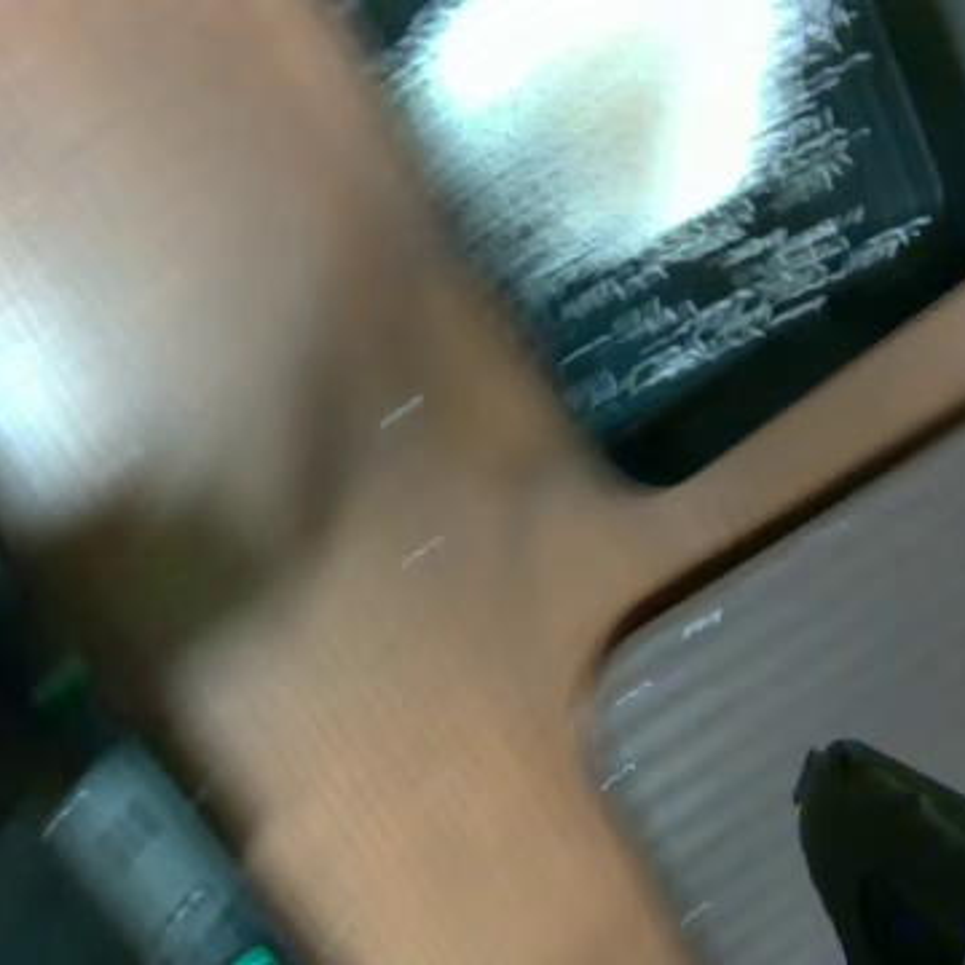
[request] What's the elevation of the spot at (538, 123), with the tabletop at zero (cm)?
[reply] Approx. 0.0 cm
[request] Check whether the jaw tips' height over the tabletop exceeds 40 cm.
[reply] No
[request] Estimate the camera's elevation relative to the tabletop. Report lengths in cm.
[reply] Approx. 29.3 cm
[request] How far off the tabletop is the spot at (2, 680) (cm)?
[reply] Approx. 2.0 cm
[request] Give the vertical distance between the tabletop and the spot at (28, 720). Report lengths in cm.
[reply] Approx. 2.1 cm
